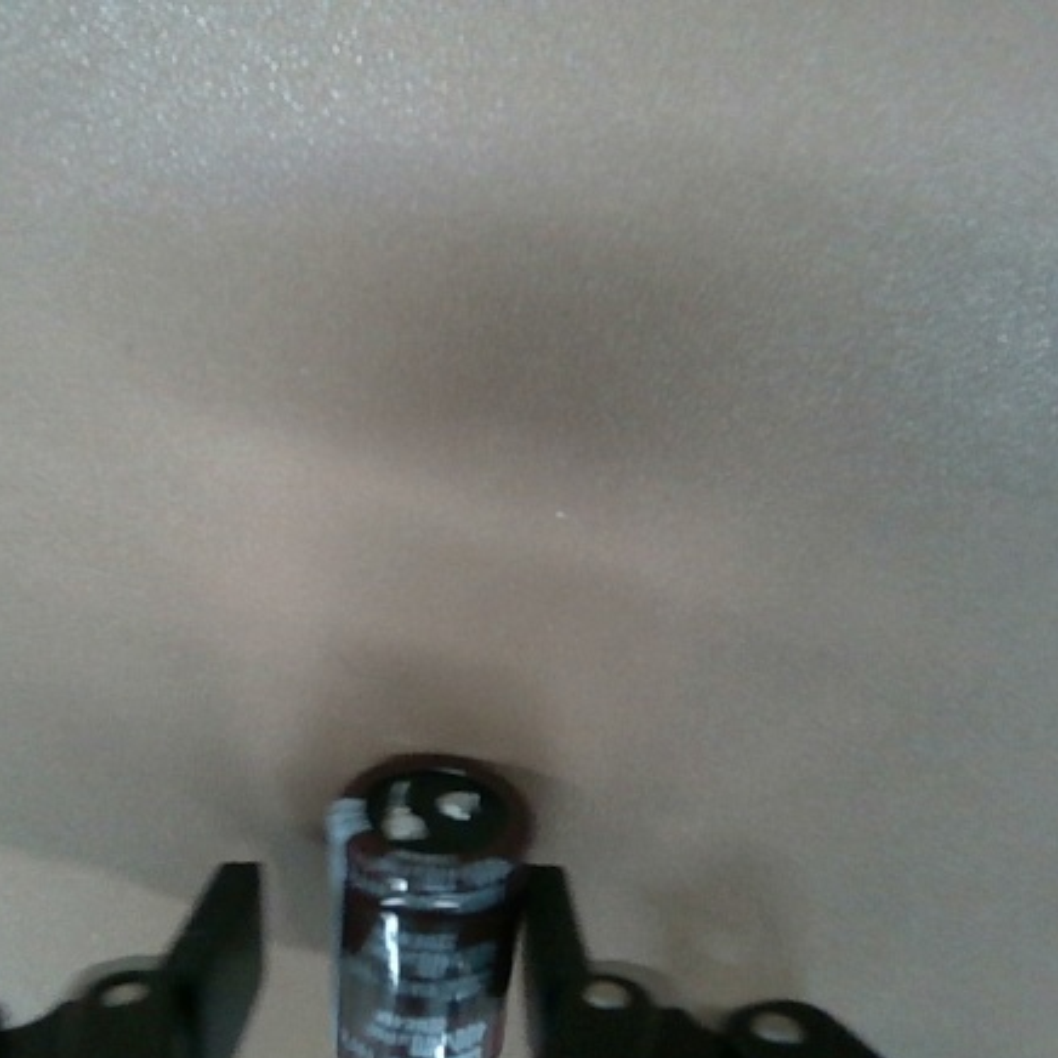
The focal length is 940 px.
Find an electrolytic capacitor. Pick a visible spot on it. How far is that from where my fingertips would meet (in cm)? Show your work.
Where the fingertips would meet: pixel (388, 948), depth ≈ 16.4 cm
Electrolytic capacitor: pixel (428, 935), depth ≈ 13.4 cm
Ahead = object depth − fingertip depth = 13.4 − 16.4 = -3.0 cm
Right of the fingertips ≈ 0.8 cm
Down from the fingertips ≈ -1.3 cm
Total distance = √(ahead² + right² + down²) = √((-3.0)² + 0.8² + (-1.3)²) = 3.4 cm
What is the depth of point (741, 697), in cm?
14.7
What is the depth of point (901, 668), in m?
0.143
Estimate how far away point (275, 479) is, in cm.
13.8
